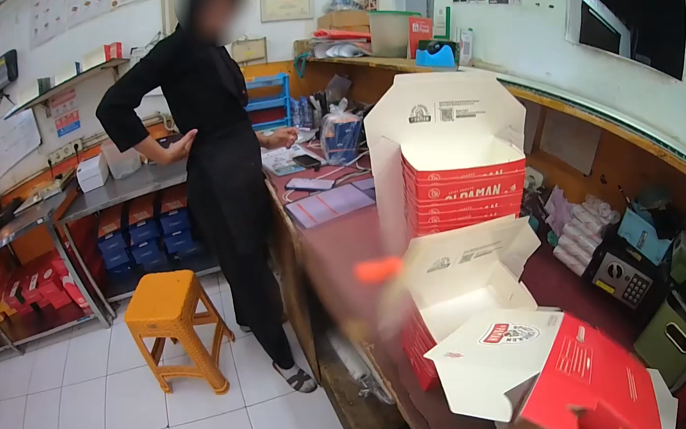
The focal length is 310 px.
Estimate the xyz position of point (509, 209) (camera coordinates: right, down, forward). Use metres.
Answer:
(0.262, -0.016, 0.444)

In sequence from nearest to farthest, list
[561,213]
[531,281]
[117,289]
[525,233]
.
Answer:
[525,233], [531,281], [561,213], [117,289]

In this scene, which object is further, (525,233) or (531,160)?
(531,160)

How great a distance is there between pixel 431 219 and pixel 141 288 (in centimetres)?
117.7

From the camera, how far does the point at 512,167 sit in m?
0.411

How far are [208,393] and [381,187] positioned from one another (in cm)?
129.5

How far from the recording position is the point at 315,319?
127.7cm

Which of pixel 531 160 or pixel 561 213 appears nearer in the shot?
pixel 561 213

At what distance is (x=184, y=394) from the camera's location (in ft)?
3.779

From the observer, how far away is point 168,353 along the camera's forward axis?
4.357 ft

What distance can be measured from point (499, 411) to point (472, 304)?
293 millimetres

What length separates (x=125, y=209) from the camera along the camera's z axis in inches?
63.65

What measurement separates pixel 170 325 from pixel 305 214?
0.668 meters

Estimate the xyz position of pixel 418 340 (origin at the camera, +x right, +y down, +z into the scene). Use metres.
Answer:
(0.110, 0.182, 0.416)

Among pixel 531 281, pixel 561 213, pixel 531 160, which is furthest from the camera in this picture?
pixel 531 160

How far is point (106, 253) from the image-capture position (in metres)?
1.531

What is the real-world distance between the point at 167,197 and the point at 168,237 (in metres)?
0.261

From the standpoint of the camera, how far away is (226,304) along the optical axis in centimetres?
171.2

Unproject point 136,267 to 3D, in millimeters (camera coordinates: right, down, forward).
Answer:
(-1353, 286, 1683)

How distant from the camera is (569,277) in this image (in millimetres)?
651

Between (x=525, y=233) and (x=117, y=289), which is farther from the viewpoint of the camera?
(x=117, y=289)

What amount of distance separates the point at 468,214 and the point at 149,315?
1.133 metres

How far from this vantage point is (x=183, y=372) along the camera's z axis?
1.048 m
